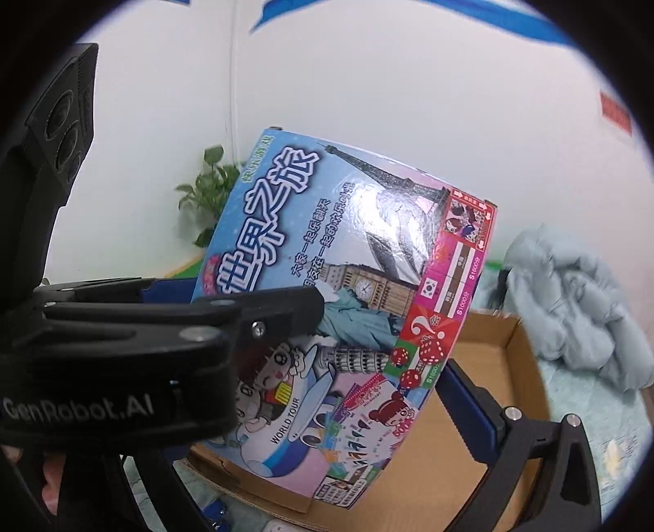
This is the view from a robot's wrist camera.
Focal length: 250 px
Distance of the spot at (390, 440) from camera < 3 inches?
no
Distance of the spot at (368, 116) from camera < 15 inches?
no
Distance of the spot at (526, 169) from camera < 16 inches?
no
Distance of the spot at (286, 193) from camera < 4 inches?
no
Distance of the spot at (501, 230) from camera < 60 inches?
yes
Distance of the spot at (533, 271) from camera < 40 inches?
yes
